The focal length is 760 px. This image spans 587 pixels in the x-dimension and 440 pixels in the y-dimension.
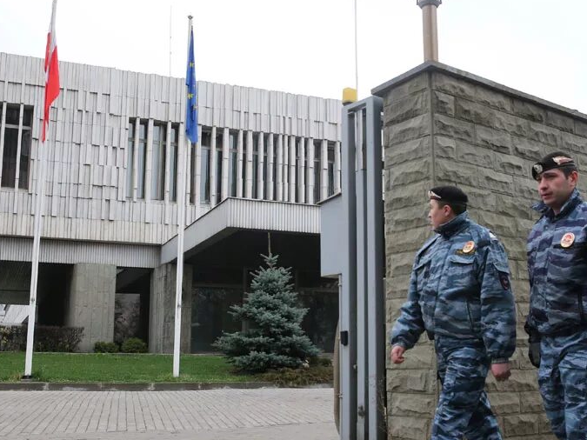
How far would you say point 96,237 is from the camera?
94.8ft

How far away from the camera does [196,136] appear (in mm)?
17889

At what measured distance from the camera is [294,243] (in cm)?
2570

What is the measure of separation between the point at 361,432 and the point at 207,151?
25.6 meters

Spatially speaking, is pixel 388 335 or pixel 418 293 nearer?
pixel 418 293

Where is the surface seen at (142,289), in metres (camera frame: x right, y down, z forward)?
(-6.83, 3.12, 34.48)

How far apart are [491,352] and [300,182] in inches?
1100

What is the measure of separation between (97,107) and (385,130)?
82.0ft

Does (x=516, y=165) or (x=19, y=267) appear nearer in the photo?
(x=516, y=165)

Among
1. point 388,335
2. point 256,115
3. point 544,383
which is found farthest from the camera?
point 256,115

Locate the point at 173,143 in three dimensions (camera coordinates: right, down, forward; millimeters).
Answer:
(-4837, -3106, 30698)

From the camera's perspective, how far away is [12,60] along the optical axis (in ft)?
93.3

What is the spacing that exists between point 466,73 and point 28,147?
25528mm

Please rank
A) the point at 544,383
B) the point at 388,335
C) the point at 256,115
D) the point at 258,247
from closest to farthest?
1. the point at 544,383
2. the point at 388,335
3. the point at 258,247
4. the point at 256,115

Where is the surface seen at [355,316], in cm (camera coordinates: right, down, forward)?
(51, 79, 624)

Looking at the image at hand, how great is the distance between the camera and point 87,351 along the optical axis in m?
28.2

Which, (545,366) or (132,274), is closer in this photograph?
(545,366)

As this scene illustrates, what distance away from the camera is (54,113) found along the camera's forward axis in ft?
93.6

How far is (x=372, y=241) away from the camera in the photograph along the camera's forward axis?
20.0 feet

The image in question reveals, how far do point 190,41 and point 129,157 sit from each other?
41.0ft

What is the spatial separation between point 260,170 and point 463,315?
89.2 feet

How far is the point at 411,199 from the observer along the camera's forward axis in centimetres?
576

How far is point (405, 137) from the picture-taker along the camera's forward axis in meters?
5.88
